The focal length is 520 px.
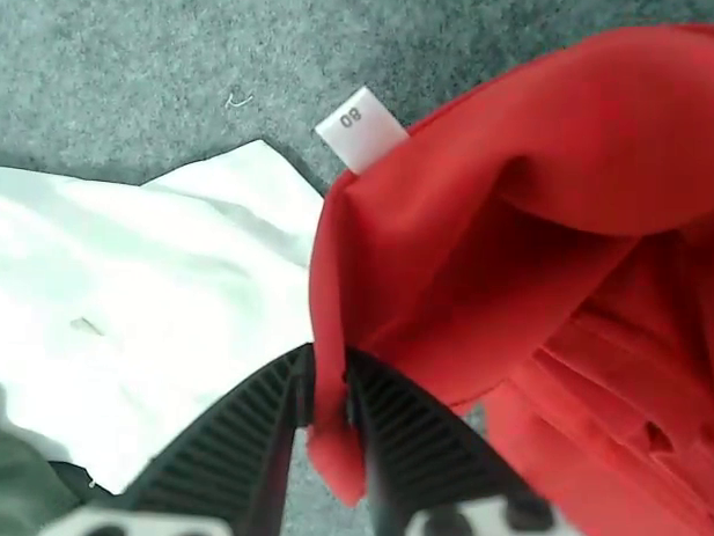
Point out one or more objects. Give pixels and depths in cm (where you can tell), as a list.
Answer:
- small white size tag (360, 126)
- crumpled red cotton shirt (545, 221)
- flat white cloth (140, 302): 18.7 cm
- grey felt table (129, 59): 19.6 cm

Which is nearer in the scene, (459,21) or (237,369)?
(459,21)

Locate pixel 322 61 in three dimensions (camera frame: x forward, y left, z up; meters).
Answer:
(0.177, 0.012, 0.070)

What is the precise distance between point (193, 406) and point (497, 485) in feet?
0.465

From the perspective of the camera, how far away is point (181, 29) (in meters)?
0.189

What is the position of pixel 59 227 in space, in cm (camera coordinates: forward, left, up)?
(19.0, 10.7, 1.5)

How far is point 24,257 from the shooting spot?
0.191 metres

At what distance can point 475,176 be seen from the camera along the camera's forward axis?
13.5 cm

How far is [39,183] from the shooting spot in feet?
0.660

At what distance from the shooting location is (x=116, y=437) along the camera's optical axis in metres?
0.207

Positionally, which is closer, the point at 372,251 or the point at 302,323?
the point at 372,251

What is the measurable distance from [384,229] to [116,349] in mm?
117

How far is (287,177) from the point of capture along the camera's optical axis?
0.182 m

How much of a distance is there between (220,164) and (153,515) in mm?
132

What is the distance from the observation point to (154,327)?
0.189 meters

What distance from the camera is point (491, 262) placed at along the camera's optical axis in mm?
155

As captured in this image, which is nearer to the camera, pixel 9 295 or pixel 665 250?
pixel 665 250

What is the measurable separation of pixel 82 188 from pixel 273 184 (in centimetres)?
7.5
